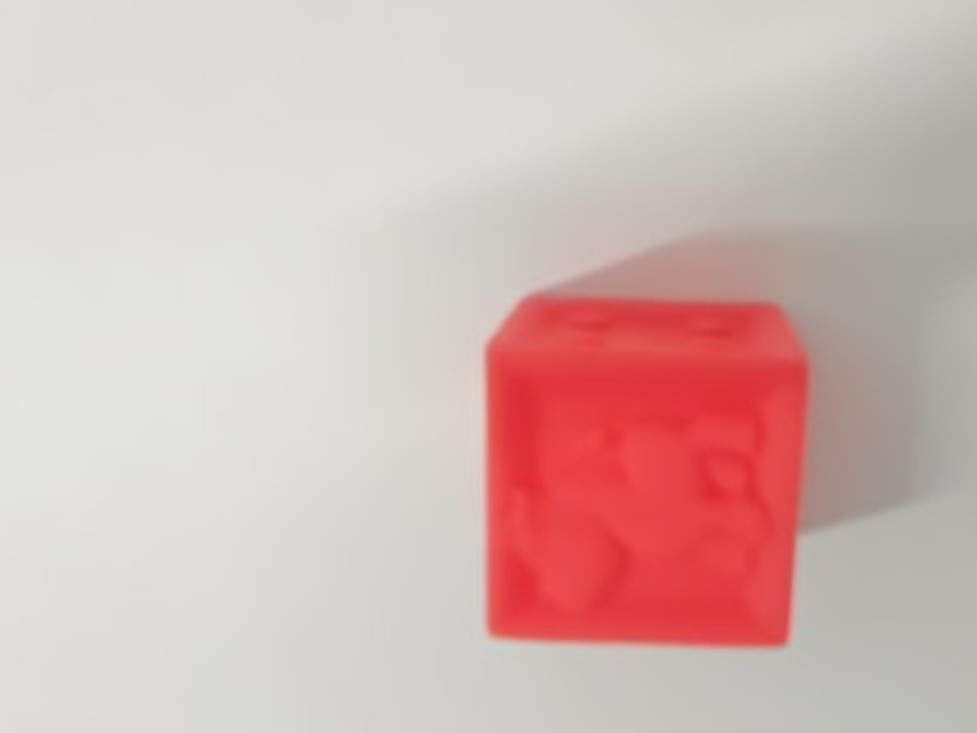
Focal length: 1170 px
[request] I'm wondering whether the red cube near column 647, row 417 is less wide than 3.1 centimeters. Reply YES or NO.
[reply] NO
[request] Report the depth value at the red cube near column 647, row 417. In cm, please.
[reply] 19.7 centimeters
